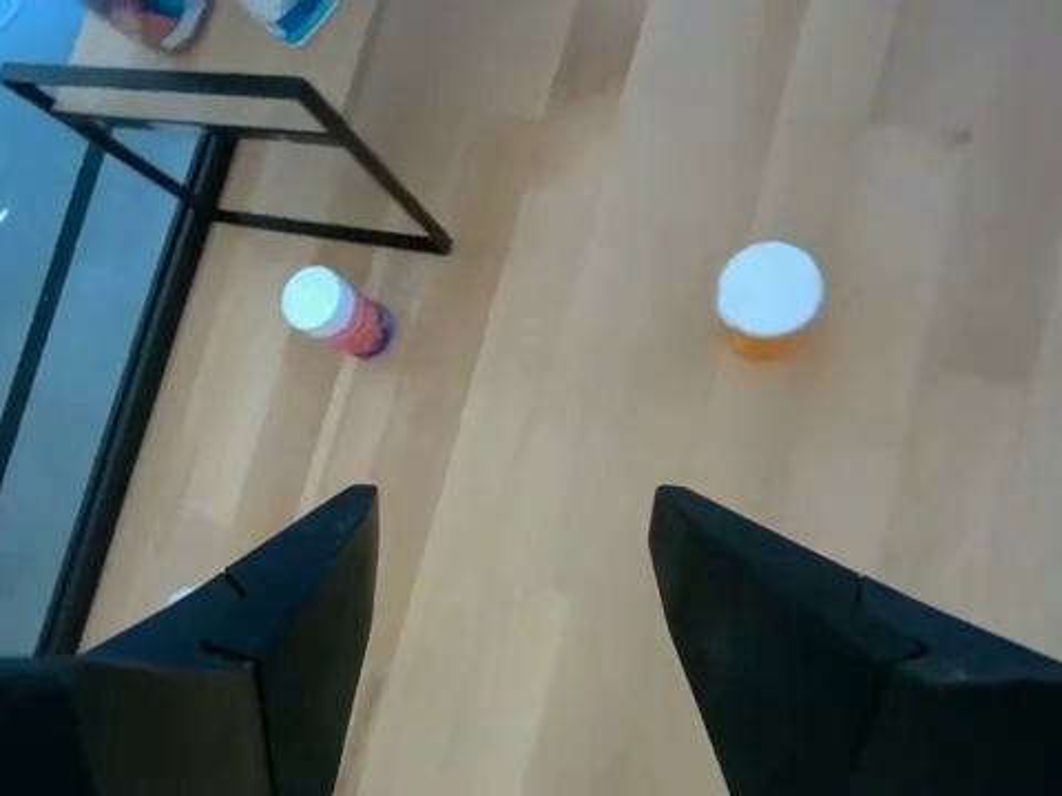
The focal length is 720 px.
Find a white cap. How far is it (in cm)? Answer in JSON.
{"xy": [768, 284], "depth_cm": 33.8}
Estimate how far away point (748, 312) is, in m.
0.340
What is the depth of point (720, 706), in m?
0.085
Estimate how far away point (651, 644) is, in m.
0.402
